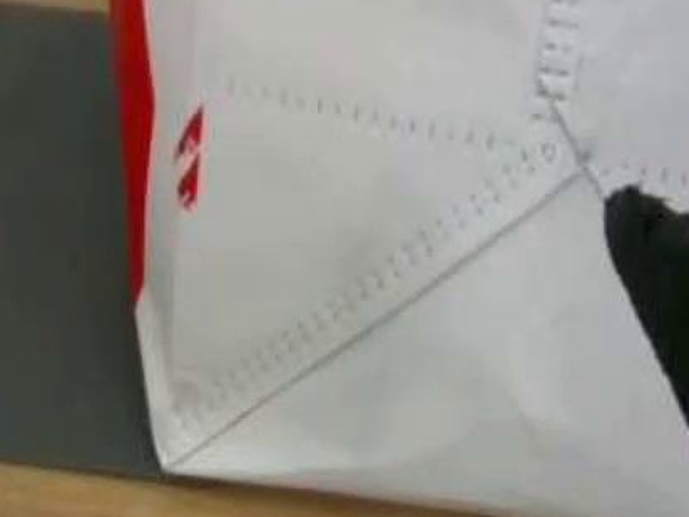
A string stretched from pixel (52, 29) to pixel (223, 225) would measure 39 centimeters.
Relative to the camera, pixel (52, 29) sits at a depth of 56 centimeters.
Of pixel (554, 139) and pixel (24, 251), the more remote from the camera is pixel (24, 251).
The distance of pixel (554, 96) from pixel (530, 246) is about 3 centimeters.
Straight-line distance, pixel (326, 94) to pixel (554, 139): 6 centimeters.
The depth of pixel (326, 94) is 22 centimeters.
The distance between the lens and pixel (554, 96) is 22 centimeters.
